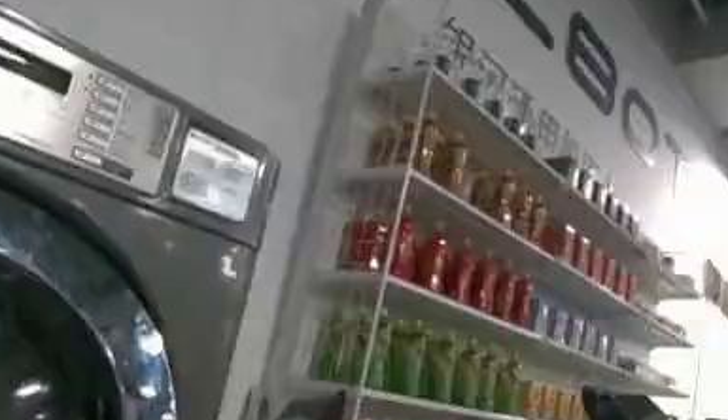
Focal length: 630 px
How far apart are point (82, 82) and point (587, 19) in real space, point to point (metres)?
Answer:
3.30
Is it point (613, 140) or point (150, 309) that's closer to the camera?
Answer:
point (150, 309)
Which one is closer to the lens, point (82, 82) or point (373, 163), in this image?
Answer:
point (82, 82)
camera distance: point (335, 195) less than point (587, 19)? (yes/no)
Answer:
Yes
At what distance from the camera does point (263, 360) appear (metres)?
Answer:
1.93
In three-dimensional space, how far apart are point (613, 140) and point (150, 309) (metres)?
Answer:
3.45
